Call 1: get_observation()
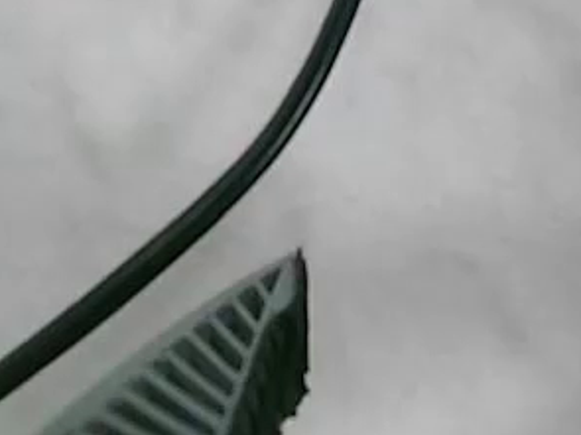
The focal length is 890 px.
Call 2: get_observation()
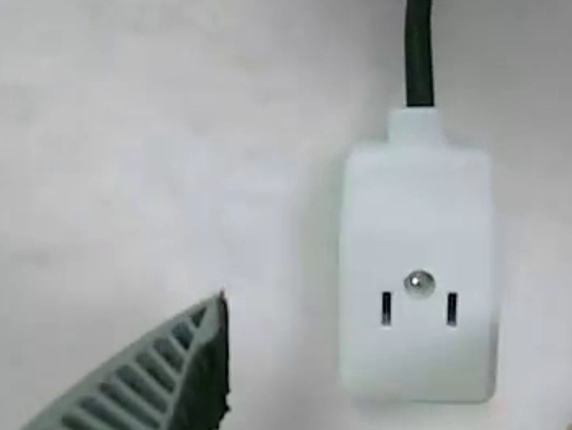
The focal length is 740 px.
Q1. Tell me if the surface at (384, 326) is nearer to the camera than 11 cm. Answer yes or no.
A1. no

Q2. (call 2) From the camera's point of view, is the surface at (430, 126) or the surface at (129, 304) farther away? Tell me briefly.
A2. The farther one is the surface at (129, 304).

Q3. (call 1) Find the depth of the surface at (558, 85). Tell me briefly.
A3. 13.9 cm or so.

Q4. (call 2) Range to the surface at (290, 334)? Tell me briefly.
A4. Estimated at 17.8 cm.

